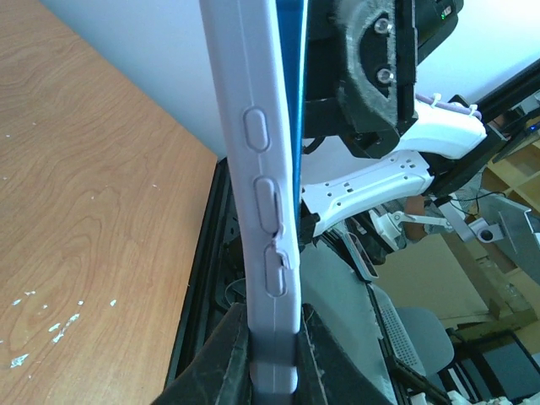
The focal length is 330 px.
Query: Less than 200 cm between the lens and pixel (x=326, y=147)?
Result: Yes
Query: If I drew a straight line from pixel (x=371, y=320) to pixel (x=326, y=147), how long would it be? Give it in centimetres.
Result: It's about 45.3 cm.
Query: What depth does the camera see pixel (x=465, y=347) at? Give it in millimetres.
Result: 2657 mm, roughly.
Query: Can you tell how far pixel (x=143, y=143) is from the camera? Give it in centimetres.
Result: The depth is 52.9 cm.
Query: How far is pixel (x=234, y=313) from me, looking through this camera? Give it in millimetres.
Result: About 85 mm from the camera.
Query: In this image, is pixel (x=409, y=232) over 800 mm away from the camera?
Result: Yes
